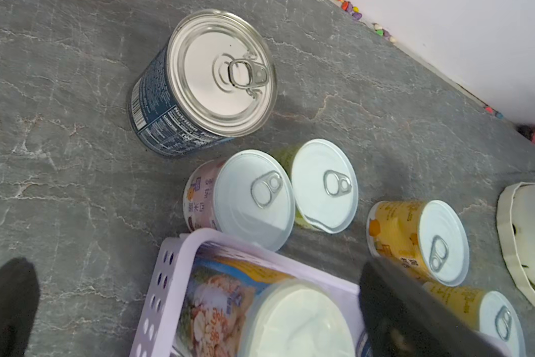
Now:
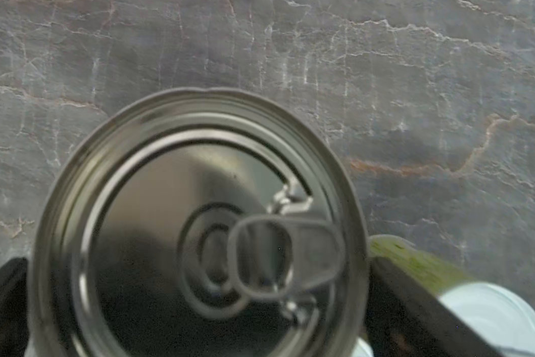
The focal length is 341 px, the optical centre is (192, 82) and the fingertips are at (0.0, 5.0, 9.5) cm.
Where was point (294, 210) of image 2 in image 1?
[251, 60]
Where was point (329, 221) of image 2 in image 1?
[263, 65]
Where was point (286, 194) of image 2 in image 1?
[248, 54]
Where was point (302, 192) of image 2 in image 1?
[254, 54]
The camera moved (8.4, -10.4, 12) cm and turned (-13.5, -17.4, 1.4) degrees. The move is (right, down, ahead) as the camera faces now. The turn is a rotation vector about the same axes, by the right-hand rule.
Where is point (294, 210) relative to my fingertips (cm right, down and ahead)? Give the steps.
Match in image 1: (251, 60)
Lens distortion: small
With the camera's turn undone = (251, 60) rotated by (13.5, 17.4, -1.4) degrees = (372, -35)
Parallax in y = -35 − 210 = -245 px
Pixels from centre = -35 − 82 = -117 px
Depth = (focal length × move down − pixels from centre × move ahead) ÷ parallax = (341 × (-10.4) − (-117) × 12) ÷ (-245) = (-3546.4 − (-1404)) ÷ (-245) = -2142.4 ÷ (-245) = 8.7 cm
Right of the camera ≈ 2.6 cm
Down from the camera ≈ 3.1 cm
From the fingertips = (right, down, depth) − fingertips = (2.6, 3.1, 8.7) − (0.0, 5.0, 9.5) = (2.6, -1.9, -0.8) cm
Between the fingers? no
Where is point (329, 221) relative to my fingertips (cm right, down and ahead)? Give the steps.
Match in image 1: (263, 65)
Lens distortion: small
With the camera's turn undone = (263, 65) rotated by (13.5, 17.4, -1.4) degrees = (387, -30)
Parallax in y = -30 − 221 = -251 px
Pixels from centre = -30 − 82 = -112 px
Depth = (focal length × move down − pixels from centre × move ahead) ÷ parallax = (341 × (-10.4) − (-112) × 12) ÷ (-251) = (-3546.4 − (-1344)) ÷ (-251) = -2202.4 ÷ (-251) = 8.8 cm
Right of the camera ≈ 3.5 cm
Down from the camera ≈ 3.4 cm
From the fingertips = (right, down, depth) − fingertips = (3.5, 3.4, 8.8) − (0.0, 5.0, 9.5) = (3.5, -1.6, -0.7) cm
Between the fingers? no
